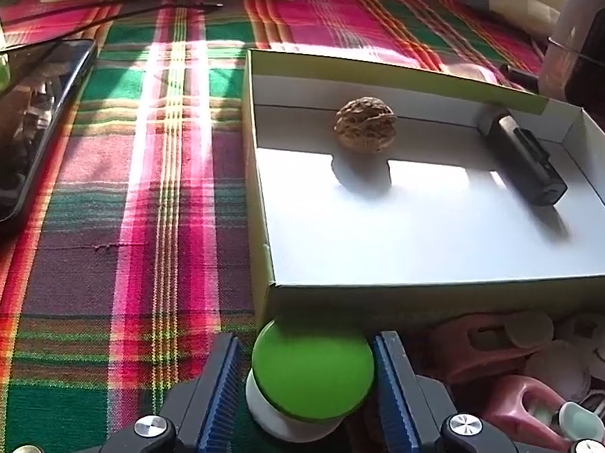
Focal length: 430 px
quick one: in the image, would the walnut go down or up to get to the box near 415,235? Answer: Down
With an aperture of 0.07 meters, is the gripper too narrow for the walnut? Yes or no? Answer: No
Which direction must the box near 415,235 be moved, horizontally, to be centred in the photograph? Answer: Left
